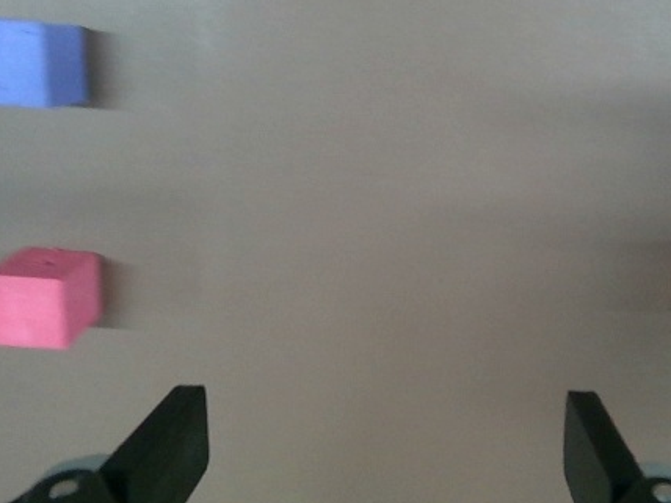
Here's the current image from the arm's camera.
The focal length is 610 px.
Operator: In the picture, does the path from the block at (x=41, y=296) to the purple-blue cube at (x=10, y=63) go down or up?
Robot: up
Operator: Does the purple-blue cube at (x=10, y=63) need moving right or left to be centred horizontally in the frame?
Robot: right
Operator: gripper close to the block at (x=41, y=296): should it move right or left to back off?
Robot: right
